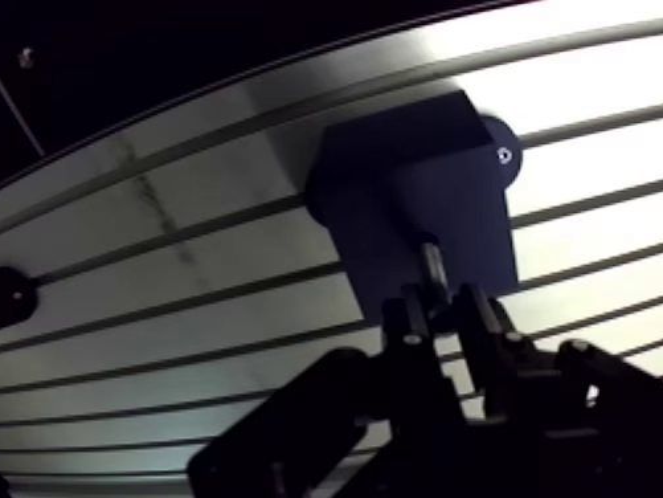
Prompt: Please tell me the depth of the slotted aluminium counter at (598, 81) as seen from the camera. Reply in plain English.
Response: Maybe 0.231 meters.

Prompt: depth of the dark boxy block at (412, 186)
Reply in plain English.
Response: Its depth is about 0.197 meters.

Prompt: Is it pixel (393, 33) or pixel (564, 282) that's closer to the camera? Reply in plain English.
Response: pixel (393, 33)

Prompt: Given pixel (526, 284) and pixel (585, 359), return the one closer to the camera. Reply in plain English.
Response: It looks like pixel (585, 359) is nearer.

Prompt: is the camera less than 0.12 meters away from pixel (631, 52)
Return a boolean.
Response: False

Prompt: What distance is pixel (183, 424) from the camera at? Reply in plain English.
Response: Around 0.414 meters.

